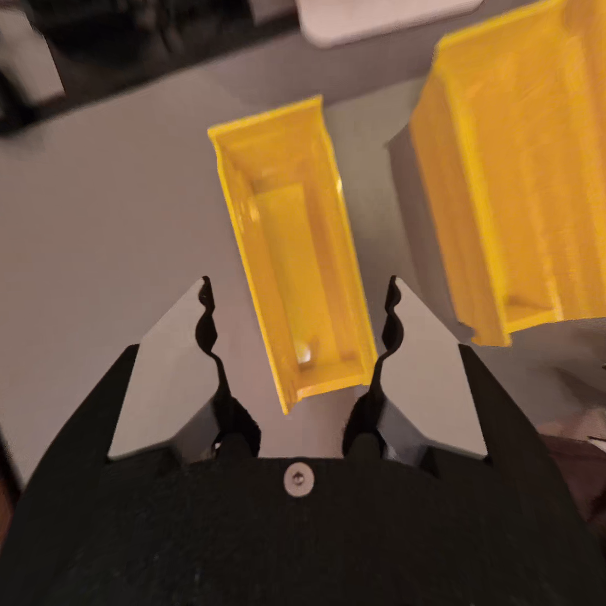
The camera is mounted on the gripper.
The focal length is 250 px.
**What distance separates pixel (230, 204) from the camera? Reply in plain English.**
Its depth is about 23.7 centimeters.

**What distance separates pixel (211, 105) from the camera? Reply in plain English.**
Its depth is about 32.2 centimeters.

**What distance separates pixel (408, 157) from the camera? Reply in plain English.**
Its depth is about 32.3 centimeters.

**What distance separates pixel (567, 266) from the camera? Reply in plain English.**
Its depth is about 26.5 centimeters.

**What distance separates pixel (377, 203) from the camera? Reply in plain English.**
Its depth is about 33.1 centimeters.

**What distance separates pixel (41, 357) from the camera? Reply in plain English.**
Its depth is about 36.3 centimeters.

